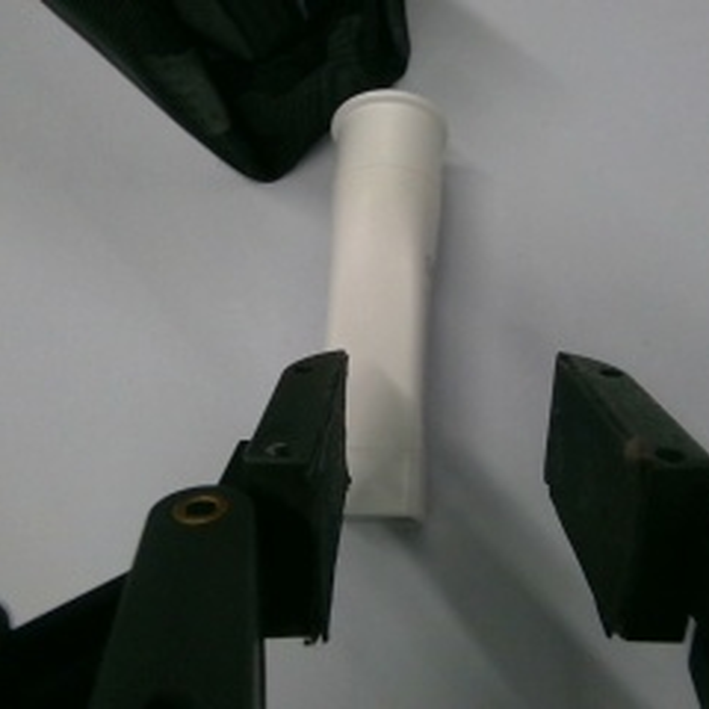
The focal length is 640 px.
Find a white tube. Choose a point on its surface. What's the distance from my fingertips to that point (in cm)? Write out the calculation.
Where the fingertips would meet: at (436, 391), depth ≈ 11.2 cm
White tube: at (388, 131), depth ≈ 14.0 cm
Ahead = object depth - fingertip depth = 14.0 - 11.2 = 2.8 cm
Right of the fingertips ≈ -0.8 cm
Down from the fingertips ≈ -5.5 cm
Total distance = sqrt(ahead^2 + right^2 + down^2) = sqrt(2.8^2 + (-0.8)^2 + (-5.5)^2) = 6.2 cm
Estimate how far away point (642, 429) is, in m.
0.075
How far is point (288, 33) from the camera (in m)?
0.136
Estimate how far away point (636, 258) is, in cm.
14.3
